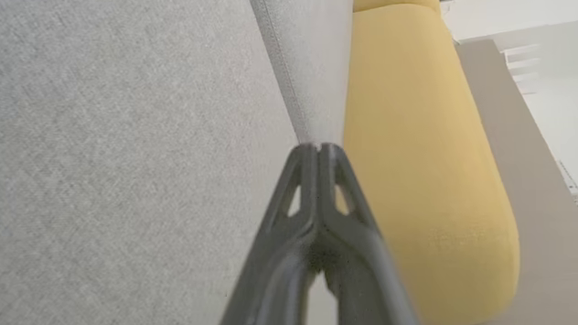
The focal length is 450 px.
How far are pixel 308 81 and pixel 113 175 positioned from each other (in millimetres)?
530

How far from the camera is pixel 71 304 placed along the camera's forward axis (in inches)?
6.95

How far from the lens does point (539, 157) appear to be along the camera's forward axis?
1273 mm

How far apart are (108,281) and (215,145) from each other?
11.5 centimetres

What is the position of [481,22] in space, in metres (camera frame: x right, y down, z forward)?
(0.891, -0.647, 1.964)

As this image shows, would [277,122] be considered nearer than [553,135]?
Yes

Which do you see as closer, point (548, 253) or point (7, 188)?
point (7, 188)

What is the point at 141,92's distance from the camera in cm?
22.1

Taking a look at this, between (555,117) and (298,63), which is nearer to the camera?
(298,63)

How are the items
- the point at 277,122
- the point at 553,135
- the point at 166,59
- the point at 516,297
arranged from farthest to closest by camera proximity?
the point at 553,135, the point at 516,297, the point at 277,122, the point at 166,59

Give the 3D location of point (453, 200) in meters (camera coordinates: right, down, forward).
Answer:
(0.307, 0.069, 0.827)

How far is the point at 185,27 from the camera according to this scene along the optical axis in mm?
268

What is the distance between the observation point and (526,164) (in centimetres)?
126.4

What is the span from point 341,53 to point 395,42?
46.2 cm

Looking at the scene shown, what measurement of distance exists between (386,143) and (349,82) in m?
0.30

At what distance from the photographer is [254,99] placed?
1.209 ft

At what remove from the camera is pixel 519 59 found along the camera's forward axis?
1.88 meters

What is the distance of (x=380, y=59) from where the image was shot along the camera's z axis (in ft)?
4.25

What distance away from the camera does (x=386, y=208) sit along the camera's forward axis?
84.7cm

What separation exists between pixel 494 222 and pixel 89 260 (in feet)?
2.51

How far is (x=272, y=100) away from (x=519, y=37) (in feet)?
5.96

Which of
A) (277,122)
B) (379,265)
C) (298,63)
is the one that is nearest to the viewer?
(379,265)

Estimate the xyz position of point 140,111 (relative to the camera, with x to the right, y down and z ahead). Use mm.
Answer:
(-72, -25, 220)
